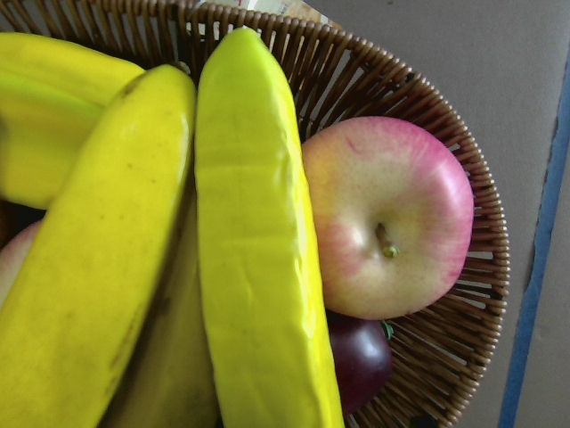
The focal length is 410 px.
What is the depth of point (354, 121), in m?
0.15
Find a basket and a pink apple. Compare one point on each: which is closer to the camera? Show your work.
Basket: pixel (343, 78), depth: about 19.1 cm
Pink apple: pixel (393, 195), depth: about 14.4 cm
Depths: 14.4 < 19.1
Closer: pink apple
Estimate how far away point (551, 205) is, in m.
0.24
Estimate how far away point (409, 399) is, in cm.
20.6
